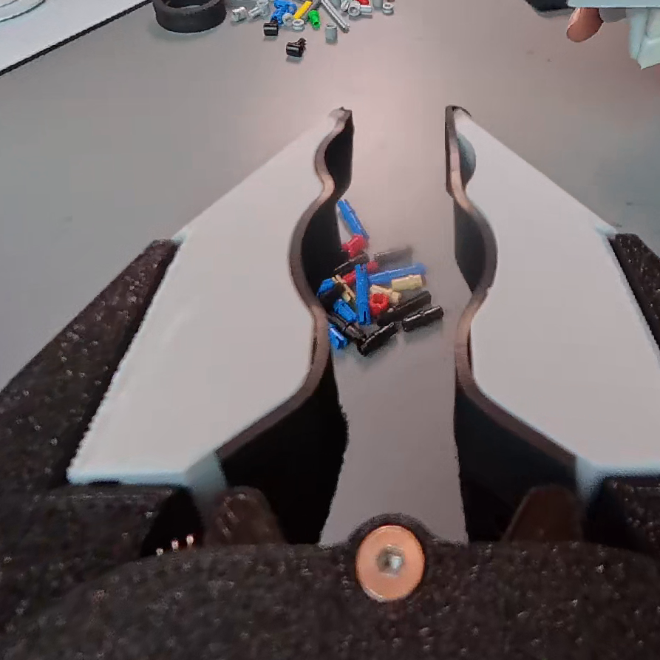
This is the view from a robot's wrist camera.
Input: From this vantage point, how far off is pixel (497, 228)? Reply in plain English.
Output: Along the camera's viewing axis, pixel (497, 228) is 0.094m out.
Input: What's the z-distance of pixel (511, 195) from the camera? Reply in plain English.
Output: Pixel (511, 195) appears at a camera distance of 0.099m.
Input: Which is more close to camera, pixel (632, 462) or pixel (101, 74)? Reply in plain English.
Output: Between pixel (632, 462) and pixel (101, 74), the lens is nearest to pixel (632, 462).
